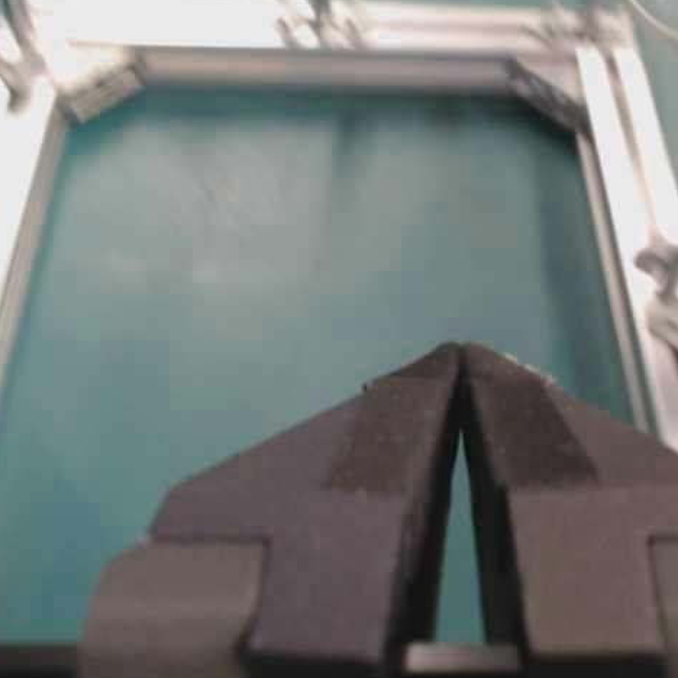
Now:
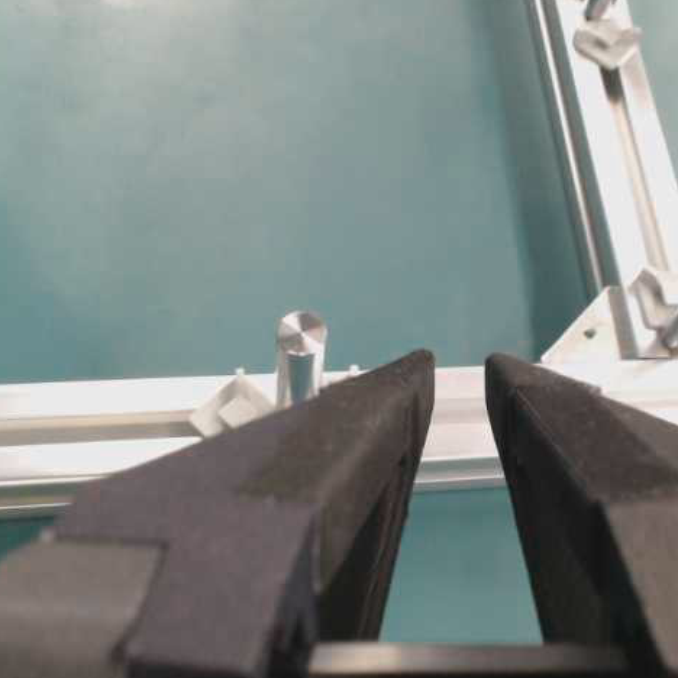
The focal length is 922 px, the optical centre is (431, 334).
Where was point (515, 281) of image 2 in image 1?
hidden
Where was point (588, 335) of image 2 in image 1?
hidden
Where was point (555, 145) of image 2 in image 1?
[630, 421]
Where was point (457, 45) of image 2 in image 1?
[532, 315]
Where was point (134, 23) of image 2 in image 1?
[224, 302]
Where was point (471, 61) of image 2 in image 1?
[546, 332]
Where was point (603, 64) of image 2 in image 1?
[676, 346]
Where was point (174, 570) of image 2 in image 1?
on the gripper
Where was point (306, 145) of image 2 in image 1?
hidden
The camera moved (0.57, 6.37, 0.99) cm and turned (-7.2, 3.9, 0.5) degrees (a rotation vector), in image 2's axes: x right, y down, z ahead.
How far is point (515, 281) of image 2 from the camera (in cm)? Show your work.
Match in image 1: hidden, so can't triangulate
Depth ≈ 34.0 cm
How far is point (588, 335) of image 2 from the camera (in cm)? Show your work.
Match in image 1: hidden, so can't triangulate
Depth ≈ 30.5 cm
